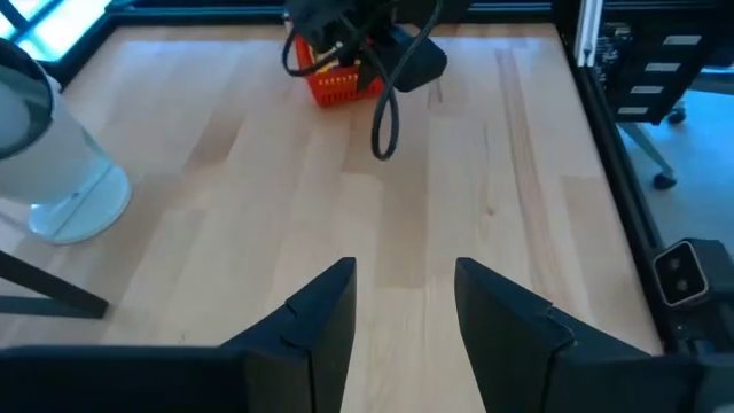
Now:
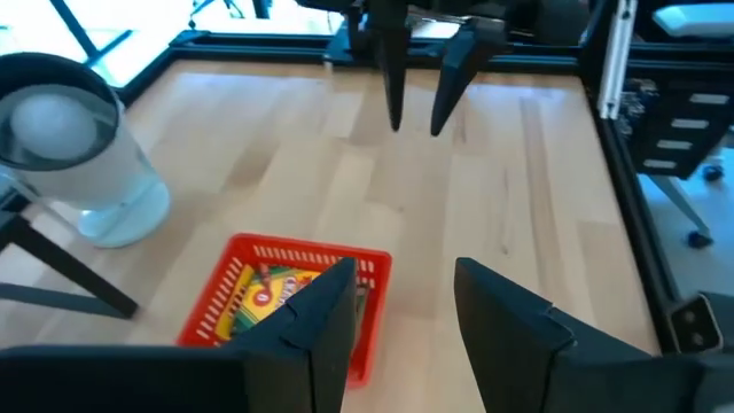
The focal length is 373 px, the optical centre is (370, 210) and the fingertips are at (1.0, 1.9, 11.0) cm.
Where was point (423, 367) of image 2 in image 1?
[415, 345]
